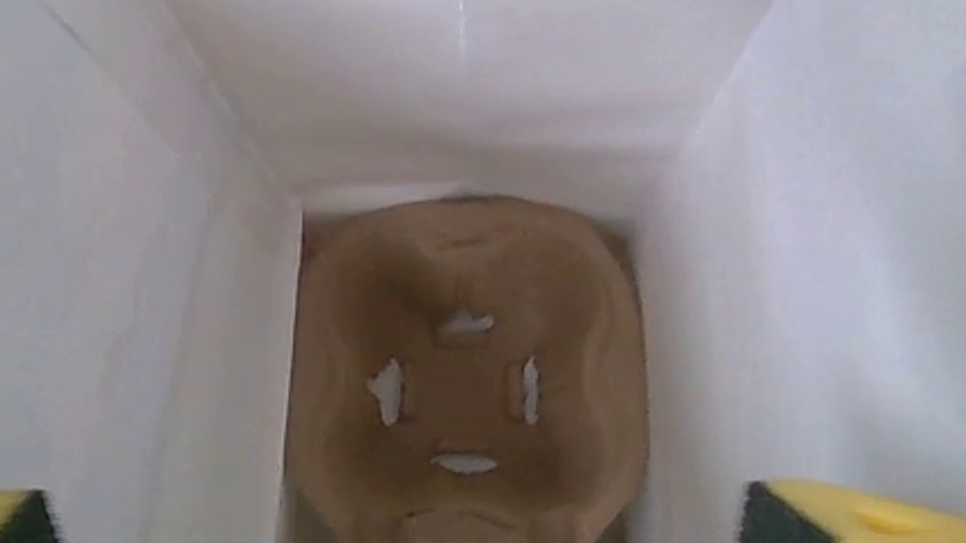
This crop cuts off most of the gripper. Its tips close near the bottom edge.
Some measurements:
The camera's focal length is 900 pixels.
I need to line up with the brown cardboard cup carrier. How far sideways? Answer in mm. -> right by 24 mm
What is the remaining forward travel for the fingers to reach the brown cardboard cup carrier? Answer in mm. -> 158 mm
